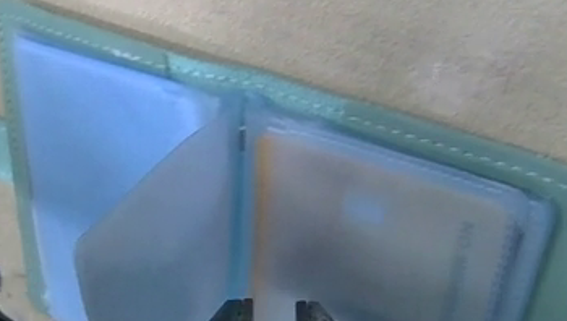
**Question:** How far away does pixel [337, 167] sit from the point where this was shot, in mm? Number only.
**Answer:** 147

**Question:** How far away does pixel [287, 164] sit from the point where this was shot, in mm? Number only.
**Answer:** 153

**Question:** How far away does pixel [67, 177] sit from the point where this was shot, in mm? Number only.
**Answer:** 192

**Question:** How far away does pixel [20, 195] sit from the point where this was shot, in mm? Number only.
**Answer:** 211

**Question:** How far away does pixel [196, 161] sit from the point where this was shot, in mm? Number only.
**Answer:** 155

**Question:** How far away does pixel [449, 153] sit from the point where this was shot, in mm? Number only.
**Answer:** 137

